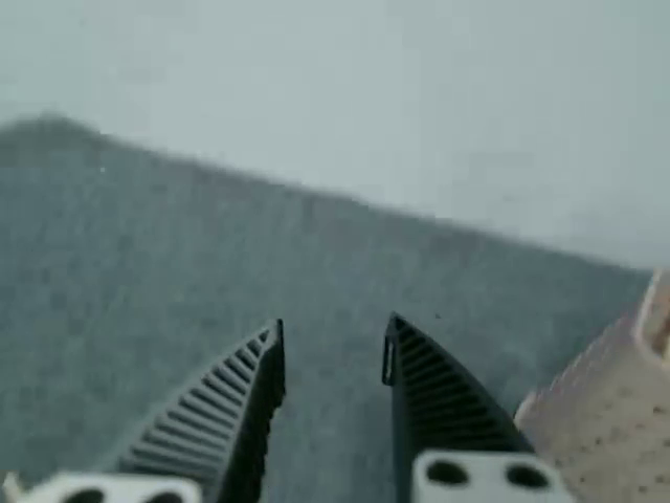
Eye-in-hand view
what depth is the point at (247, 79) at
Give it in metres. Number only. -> 0.433
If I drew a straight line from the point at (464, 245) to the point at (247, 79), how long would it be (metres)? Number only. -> 0.248
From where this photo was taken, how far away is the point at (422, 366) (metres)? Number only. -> 0.104
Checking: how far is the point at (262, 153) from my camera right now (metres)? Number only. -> 0.490
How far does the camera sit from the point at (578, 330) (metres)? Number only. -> 0.372
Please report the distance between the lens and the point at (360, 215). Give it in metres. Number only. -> 0.437
